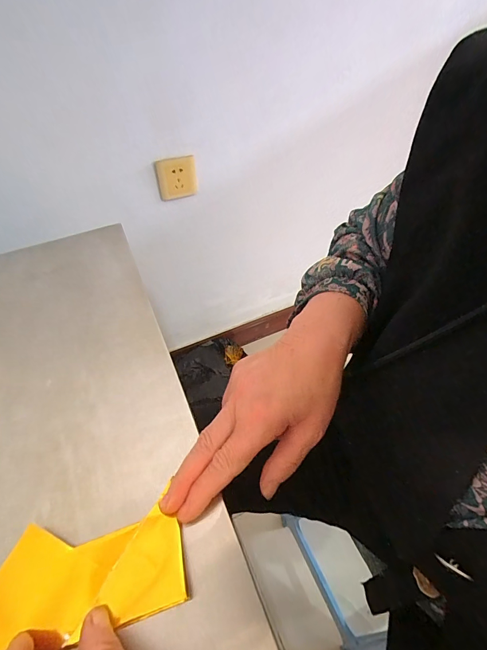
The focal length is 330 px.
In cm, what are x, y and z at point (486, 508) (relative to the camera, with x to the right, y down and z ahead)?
(13.7, 10.3, 18.3)

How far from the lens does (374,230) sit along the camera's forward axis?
12.83 inches

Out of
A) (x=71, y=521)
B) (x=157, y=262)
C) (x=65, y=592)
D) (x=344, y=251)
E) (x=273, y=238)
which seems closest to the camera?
(x=65, y=592)

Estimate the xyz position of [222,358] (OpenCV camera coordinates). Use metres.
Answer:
(-0.077, 0.119, 1.160)

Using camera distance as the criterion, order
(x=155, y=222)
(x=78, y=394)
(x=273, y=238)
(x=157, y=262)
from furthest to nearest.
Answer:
1. (x=273, y=238)
2. (x=157, y=262)
3. (x=155, y=222)
4. (x=78, y=394)

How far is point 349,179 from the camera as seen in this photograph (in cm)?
103.2

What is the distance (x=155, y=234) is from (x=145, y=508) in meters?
0.707

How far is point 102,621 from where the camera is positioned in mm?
189

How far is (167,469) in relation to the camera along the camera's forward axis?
0.250 metres

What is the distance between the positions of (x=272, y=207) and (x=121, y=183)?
430 millimetres

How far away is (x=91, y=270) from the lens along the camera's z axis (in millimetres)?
395

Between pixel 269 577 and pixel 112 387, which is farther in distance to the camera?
pixel 269 577

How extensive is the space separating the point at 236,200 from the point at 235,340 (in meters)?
0.516

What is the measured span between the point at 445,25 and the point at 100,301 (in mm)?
1041

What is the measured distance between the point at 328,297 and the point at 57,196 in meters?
0.624

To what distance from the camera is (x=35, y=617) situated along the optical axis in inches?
7.81

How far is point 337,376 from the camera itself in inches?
9.67

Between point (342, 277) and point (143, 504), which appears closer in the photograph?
point (143, 504)

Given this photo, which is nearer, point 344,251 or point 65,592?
point 65,592

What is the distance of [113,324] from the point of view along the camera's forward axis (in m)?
0.344

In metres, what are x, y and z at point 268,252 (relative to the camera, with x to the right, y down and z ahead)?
(0.080, -0.232, 1.042)

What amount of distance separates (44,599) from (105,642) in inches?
2.23

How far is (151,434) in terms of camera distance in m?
0.269
